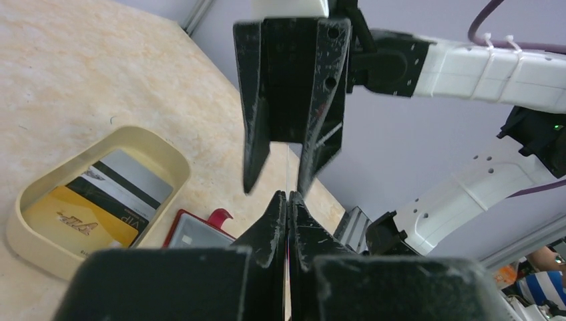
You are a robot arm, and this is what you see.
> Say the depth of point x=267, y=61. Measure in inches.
8.6 inches
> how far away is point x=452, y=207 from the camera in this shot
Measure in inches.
15.6 inches
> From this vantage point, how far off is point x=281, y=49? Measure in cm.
21.5 centimeters
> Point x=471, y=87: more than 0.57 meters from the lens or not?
no
